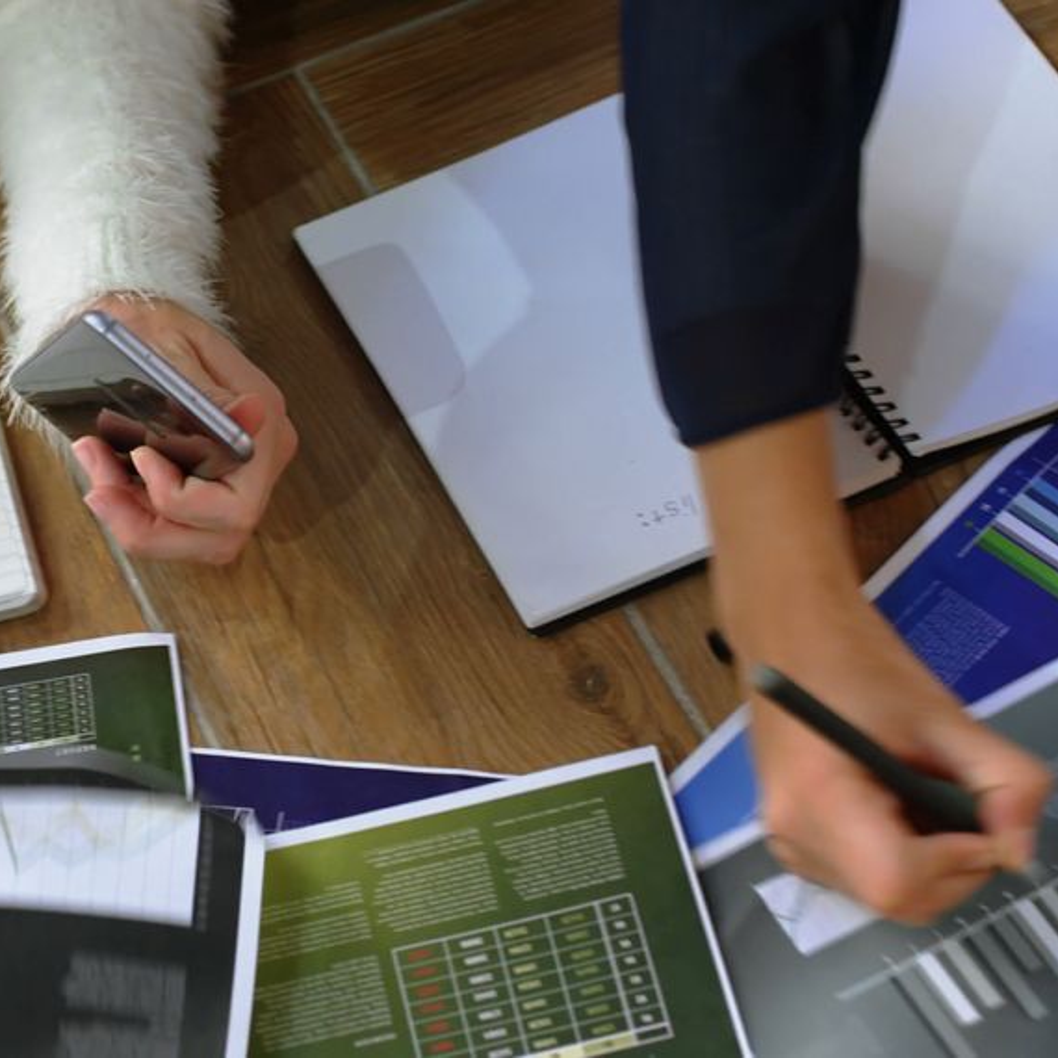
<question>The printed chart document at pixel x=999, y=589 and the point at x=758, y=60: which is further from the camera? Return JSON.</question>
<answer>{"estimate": "printed chart document at pixel x=999, y=589"}</answer>
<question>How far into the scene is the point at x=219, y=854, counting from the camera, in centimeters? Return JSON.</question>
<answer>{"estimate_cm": 92.2}</answer>
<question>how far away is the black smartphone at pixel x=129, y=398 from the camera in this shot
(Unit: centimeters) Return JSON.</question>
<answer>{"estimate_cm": 93.5}</answer>
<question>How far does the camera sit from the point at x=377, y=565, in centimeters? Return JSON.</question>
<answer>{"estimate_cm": 99.8}</answer>
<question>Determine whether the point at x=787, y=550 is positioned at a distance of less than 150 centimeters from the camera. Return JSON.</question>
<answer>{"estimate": true}</answer>
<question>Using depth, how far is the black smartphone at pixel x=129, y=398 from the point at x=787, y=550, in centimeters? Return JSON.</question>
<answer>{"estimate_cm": 25.5}</answer>
